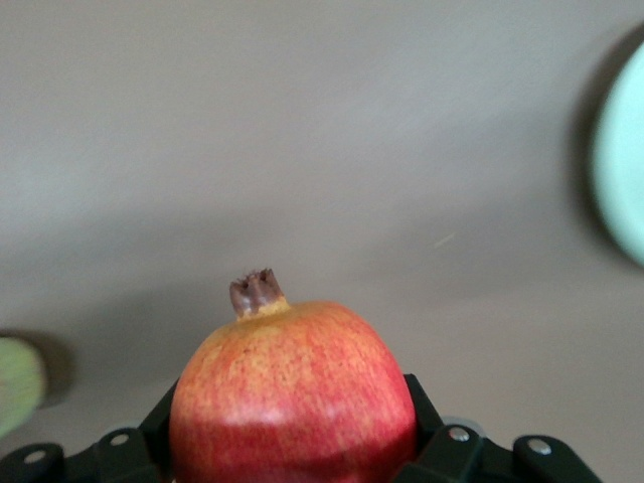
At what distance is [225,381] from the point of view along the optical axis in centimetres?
10.5

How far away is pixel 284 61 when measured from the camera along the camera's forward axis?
292mm

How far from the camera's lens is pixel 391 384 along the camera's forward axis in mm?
114

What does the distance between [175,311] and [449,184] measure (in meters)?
0.248

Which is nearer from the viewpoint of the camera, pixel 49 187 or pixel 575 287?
pixel 49 187

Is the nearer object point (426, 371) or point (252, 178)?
point (252, 178)

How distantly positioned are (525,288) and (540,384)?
0.098m

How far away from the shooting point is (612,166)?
1.019 ft

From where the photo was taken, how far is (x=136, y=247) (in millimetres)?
308

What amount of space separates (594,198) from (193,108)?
33.7 centimetres

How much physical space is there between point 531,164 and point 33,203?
1.302 feet

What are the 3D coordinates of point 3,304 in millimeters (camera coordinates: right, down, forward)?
(-255, 49, 307)

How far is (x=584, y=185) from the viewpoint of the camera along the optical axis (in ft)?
1.069

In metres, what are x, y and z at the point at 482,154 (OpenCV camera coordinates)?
(0.129, -0.072, 0.316)

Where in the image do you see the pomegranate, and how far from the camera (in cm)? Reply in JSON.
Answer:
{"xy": [293, 393], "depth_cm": 10.0}

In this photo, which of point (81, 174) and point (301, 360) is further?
point (81, 174)

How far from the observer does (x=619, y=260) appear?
34.2 centimetres

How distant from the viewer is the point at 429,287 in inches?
13.15

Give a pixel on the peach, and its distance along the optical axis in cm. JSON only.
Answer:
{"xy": [15, 382], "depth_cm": 28.1}
